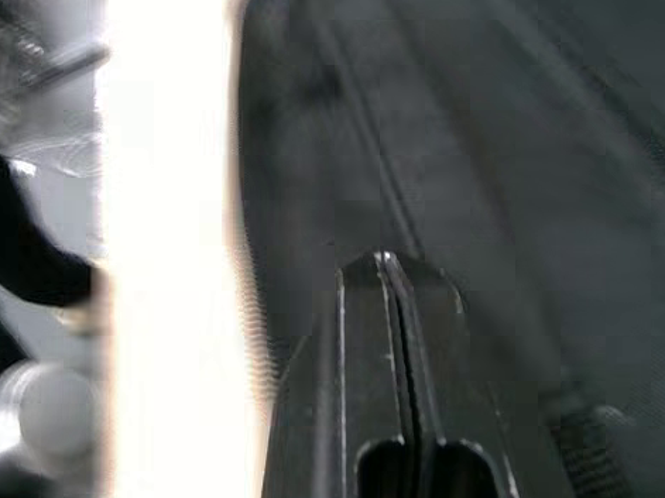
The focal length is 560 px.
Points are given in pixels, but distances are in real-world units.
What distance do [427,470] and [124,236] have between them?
15.4cm

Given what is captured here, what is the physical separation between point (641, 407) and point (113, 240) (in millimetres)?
165

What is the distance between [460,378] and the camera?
0.211ft

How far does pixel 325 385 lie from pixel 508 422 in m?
0.020

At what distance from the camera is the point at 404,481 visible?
2.38 inches

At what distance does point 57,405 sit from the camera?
0.386 meters

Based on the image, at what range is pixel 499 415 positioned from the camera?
0.201ft

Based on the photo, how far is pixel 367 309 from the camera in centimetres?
7.2

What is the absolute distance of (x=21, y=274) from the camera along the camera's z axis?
910 mm

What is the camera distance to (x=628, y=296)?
9.1cm

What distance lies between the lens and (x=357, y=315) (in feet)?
0.234

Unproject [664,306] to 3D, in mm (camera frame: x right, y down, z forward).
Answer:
(53, 9, 89)

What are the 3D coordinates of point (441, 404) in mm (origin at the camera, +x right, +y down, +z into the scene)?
(12, 17, 61)

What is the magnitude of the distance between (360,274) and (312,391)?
0.022 metres

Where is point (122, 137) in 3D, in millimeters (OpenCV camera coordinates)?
(-86, -46, 227)

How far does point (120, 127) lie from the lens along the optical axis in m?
0.233
